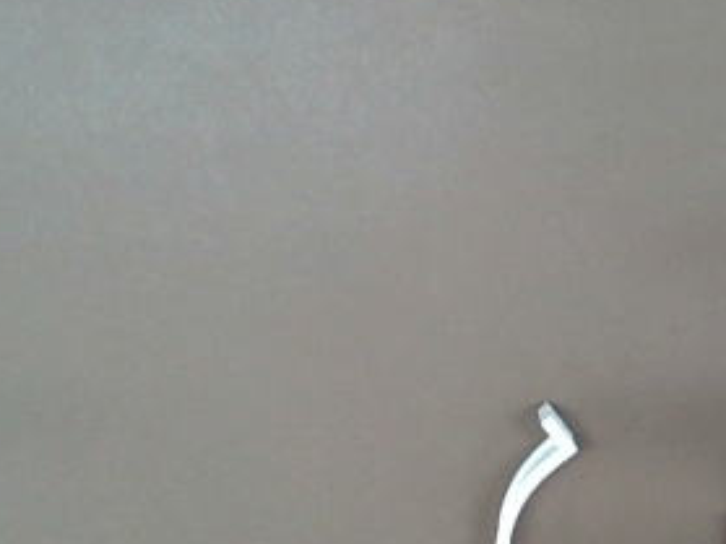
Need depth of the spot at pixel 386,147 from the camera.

55.2 centimetres

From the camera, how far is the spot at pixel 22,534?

62.3 centimetres

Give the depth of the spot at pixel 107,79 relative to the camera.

57.5 centimetres

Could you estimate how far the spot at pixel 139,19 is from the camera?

56.8 centimetres

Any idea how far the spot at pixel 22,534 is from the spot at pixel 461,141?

34.9 centimetres

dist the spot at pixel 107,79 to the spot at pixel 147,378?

16.3 centimetres

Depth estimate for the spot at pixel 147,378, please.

59.5 centimetres

